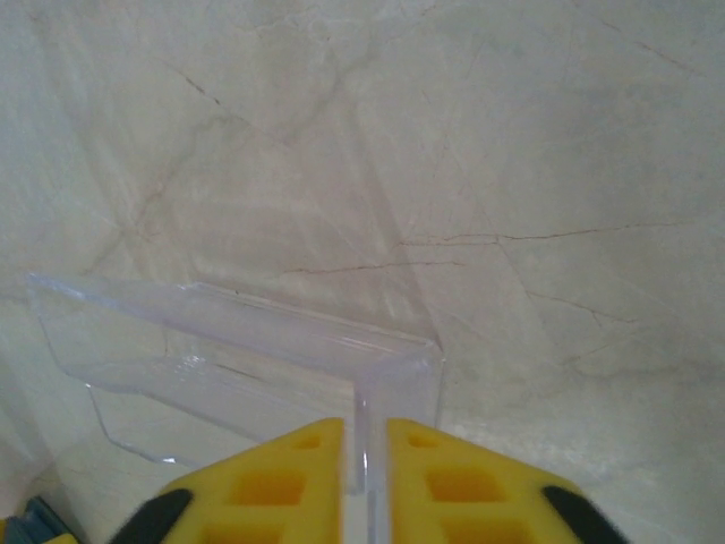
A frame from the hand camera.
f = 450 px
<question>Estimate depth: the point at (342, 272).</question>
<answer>15.0cm</answer>
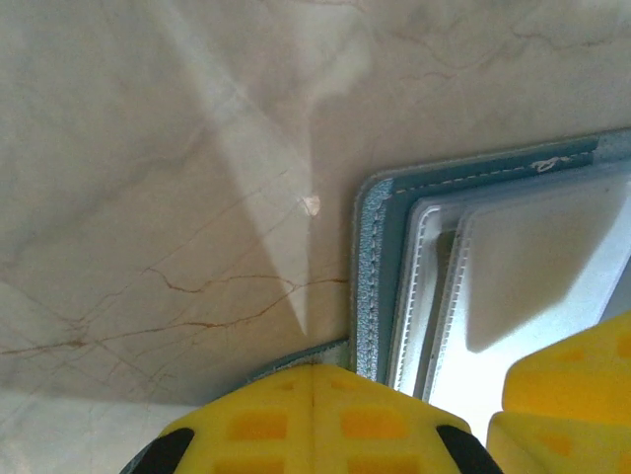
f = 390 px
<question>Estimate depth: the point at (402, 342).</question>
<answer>8.4cm</answer>
